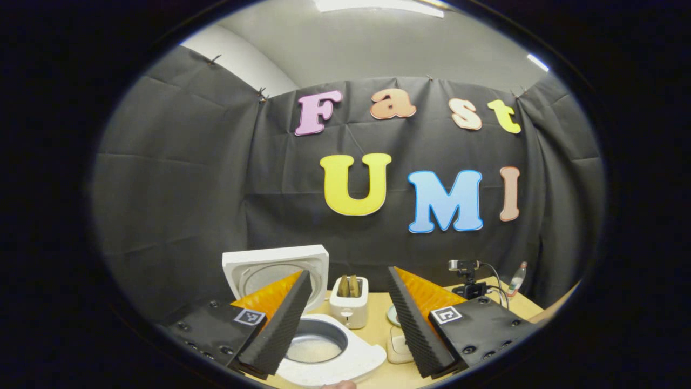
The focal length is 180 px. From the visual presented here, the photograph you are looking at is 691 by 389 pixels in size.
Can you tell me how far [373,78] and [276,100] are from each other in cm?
72.6

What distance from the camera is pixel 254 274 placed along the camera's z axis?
29.6 cm

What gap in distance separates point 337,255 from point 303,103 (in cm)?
108.2

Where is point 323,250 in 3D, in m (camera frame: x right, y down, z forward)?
(-0.052, 0.143, 0.392)

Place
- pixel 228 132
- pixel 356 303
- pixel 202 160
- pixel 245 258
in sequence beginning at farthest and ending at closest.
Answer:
pixel 228 132
pixel 202 160
pixel 356 303
pixel 245 258

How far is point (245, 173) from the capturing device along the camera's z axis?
0.94 metres

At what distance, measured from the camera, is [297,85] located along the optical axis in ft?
7.77

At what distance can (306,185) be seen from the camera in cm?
87.0

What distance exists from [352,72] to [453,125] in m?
2.27

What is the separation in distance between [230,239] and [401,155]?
40.81 inches

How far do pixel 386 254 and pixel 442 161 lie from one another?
57.3cm

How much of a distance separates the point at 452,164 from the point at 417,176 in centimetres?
20.0

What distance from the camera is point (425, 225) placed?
720mm

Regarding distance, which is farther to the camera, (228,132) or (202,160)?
(228,132)

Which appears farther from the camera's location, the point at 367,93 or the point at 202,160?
the point at 367,93

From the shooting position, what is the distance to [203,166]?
647 millimetres

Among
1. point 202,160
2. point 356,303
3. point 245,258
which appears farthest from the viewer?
point 202,160

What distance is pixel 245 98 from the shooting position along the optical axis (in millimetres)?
893

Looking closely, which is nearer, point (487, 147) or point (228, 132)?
point (487, 147)

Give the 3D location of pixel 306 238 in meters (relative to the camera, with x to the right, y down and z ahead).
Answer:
(-0.198, 0.236, 0.843)

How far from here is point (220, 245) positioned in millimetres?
708

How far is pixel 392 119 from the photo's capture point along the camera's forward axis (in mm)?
814

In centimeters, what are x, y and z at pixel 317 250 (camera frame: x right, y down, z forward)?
(-6.7, 14.2, 38.5)
